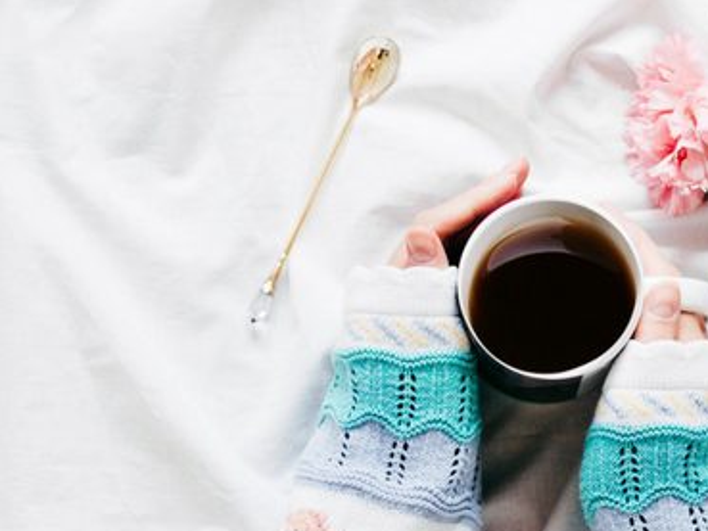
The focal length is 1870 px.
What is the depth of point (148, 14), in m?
0.90
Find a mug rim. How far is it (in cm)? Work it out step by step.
Pixel: (472, 261)
Edge pixels: (480, 221), (622, 347)
Apparent span = √((622 - 480)² + (347 - 221)²) = 190 px
Physical span ≈ 8.5 cm
Depth = focal length × physical span / apparent span = 1870 × 8.5 / 190 = 83.7 cm
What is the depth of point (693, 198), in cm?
88.8
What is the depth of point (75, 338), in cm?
88.1
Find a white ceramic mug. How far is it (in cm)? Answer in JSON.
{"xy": [605, 359], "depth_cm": 83.0}
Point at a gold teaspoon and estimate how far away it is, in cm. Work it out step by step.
Pixel: (361, 92)
Edge pixels: (250, 326), (388, 39)
Apparent span = √((388 - 250)² + (326 - 39)²) = 318 px
Physical span ≈ 15.5 cm
Depth = focal length × physical span / apparent span = 1870 × 15.5 / 318 = 91.1 cm
